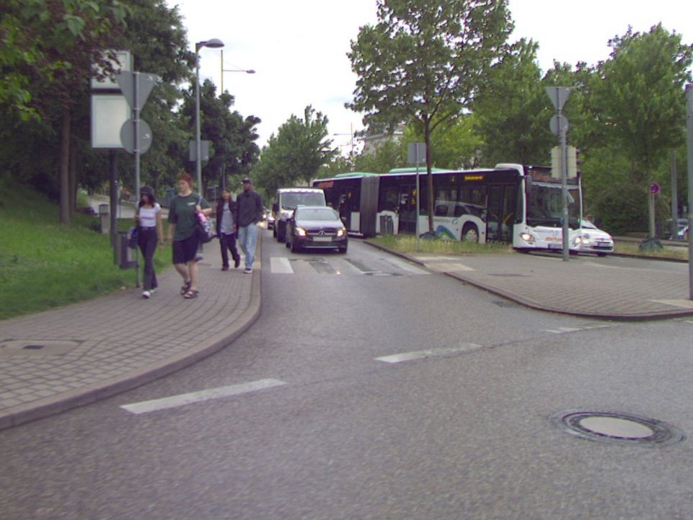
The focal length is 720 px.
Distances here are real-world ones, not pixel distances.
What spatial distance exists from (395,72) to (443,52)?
101 inches

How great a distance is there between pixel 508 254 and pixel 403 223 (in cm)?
1023

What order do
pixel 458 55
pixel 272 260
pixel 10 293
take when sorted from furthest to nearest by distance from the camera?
pixel 458 55 → pixel 272 260 → pixel 10 293

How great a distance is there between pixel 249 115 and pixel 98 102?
27.2m

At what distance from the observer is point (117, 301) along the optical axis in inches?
383

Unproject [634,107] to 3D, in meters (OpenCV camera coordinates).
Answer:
(10.42, -5.46, 27.97)

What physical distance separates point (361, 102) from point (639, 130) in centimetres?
1158

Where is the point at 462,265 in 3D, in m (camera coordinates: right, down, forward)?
(2.64, 0.08, 17.42)

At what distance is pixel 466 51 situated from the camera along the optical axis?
73.8 feet

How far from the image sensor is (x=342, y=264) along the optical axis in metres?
17.8

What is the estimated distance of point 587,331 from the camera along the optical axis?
30.5ft

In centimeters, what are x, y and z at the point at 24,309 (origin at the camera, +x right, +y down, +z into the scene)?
(-409, 63, 870)

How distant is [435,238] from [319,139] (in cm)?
4009

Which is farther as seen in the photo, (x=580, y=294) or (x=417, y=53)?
(x=417, y=53)

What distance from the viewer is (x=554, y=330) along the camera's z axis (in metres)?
9.21

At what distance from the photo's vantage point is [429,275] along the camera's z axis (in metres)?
15.4

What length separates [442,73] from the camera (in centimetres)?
2353

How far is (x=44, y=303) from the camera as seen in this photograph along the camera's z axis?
30.1 ft

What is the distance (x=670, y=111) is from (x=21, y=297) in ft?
78.8

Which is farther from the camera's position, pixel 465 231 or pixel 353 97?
pixel 465 231

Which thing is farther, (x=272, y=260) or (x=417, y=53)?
(x=417, y=53)

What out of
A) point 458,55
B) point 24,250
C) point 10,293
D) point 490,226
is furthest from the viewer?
point 490,226

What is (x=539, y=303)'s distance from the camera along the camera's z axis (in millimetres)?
11206
